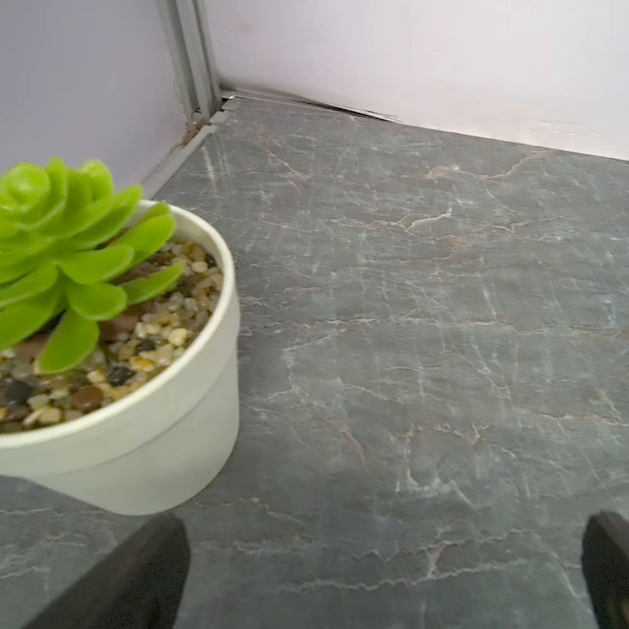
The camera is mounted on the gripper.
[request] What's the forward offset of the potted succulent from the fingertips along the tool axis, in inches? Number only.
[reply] 1.3
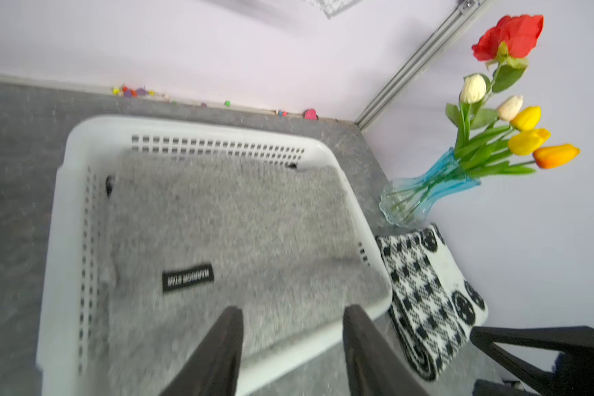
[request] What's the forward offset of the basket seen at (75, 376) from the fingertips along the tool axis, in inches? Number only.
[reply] 0.8
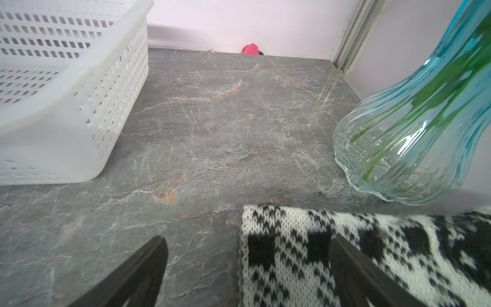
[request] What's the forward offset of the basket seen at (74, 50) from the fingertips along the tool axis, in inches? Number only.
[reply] 9.1
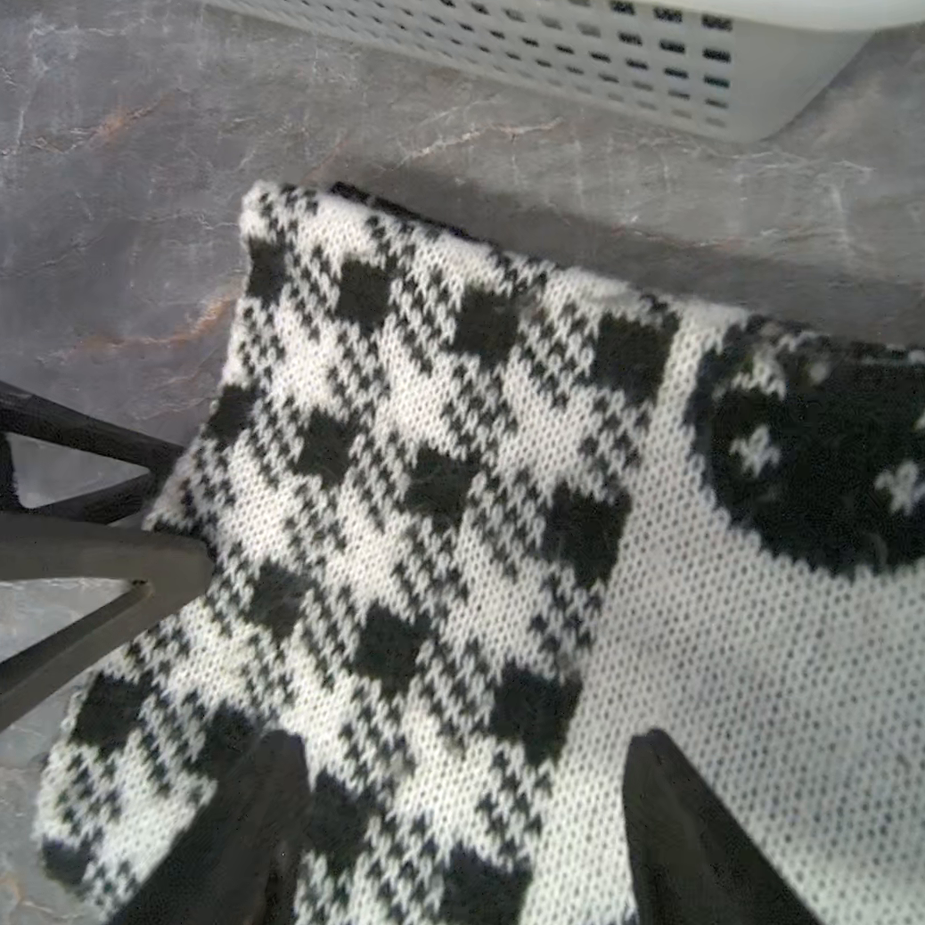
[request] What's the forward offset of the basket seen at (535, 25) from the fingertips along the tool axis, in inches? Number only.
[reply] 4.8
